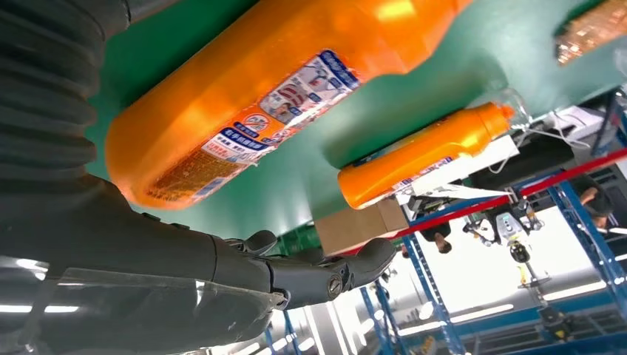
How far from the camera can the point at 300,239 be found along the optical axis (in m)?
2.927

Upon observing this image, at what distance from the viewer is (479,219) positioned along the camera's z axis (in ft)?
12.527

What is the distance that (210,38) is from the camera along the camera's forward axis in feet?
0.696

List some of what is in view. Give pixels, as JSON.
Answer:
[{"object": "blue-and-white label", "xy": [293, 100]}]
